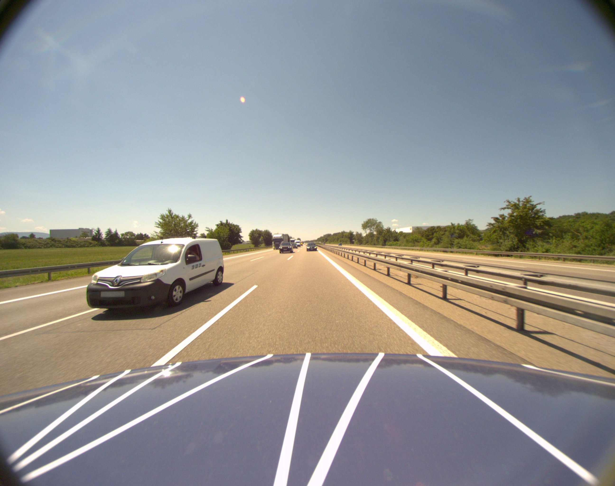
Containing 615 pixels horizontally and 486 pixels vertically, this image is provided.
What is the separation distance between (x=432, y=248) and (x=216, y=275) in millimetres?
46758

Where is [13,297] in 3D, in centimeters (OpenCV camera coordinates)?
(-1098, 192, 802)

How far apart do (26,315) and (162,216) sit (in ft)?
85.5

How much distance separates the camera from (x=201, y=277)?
6824mm

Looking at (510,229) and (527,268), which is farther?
(510,229)

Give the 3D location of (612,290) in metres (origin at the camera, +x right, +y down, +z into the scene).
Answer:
(10.97, 1.64, 7.80)

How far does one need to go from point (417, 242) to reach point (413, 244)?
2.04 metres

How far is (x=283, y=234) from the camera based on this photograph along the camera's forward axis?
57.6 m

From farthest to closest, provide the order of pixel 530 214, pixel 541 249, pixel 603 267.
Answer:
pixel 530 214
pixel 541 249
pixel 603 267

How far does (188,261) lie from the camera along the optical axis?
6974 millimetres

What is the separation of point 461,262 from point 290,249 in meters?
21.0

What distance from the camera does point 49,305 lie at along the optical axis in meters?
6.72

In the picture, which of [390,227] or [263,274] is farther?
[390,227]

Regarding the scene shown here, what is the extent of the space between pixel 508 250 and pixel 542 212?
17.3ft

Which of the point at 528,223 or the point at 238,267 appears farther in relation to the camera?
the point at 528,223

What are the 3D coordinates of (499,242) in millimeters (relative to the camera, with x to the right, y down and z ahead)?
(24930, -334, 28205)

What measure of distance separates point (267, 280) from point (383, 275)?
17.9 feet

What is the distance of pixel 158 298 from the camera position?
5015mm

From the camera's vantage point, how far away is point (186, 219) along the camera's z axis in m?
34.4

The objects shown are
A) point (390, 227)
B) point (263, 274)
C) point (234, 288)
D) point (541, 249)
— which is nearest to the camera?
point (234, 288)

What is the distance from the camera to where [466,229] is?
36.6 m

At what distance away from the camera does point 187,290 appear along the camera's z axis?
19.7 ft

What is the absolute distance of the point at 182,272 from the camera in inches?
229
